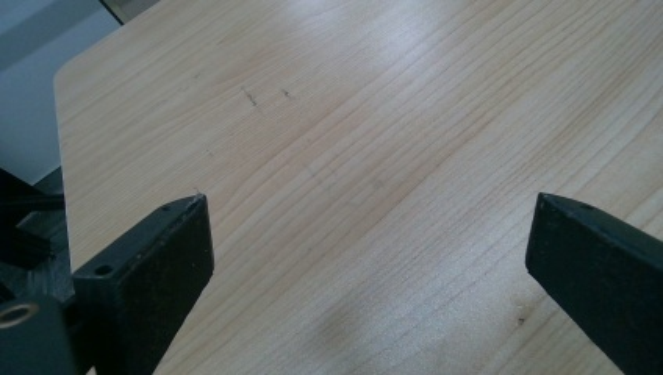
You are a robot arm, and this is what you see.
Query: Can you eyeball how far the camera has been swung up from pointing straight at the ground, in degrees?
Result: 36
